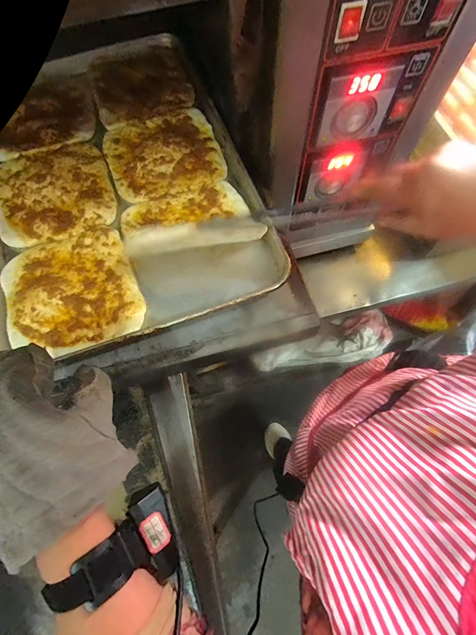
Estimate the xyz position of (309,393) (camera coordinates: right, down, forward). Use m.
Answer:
(0.310, 0.329, 1.301)

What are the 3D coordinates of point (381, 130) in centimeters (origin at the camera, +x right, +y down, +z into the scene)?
(20.6, -26.8, 43.3)

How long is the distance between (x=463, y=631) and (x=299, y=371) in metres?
1.194

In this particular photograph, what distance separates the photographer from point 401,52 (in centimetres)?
34.4

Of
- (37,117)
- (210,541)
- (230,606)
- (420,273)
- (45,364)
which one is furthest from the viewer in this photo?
(230,606)

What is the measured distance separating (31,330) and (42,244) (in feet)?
0.453

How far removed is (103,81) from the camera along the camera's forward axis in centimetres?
57.6

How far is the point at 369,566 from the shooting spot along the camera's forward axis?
0.170 m

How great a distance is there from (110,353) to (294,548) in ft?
0.990

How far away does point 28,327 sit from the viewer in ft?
1.331

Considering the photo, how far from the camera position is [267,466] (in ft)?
4.103

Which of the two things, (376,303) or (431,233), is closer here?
(431,233)

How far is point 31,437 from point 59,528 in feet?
0.226

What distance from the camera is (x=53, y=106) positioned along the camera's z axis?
0.558 m

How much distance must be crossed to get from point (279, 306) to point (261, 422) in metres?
0.995

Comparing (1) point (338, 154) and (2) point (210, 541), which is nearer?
(1) point (338, 154)

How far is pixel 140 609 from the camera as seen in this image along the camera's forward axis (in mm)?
252

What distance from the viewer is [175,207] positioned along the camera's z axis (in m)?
0.470

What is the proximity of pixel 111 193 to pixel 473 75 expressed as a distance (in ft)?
2.560

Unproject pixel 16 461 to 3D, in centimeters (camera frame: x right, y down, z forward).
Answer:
(-16.5, 10.8, 22.5)

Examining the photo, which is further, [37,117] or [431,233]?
[37,117]

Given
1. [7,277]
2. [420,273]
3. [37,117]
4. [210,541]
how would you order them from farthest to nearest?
1. [420,273]
2. [37,117]
3. [210,541]
4. [7,277]

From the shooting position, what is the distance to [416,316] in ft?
3.664
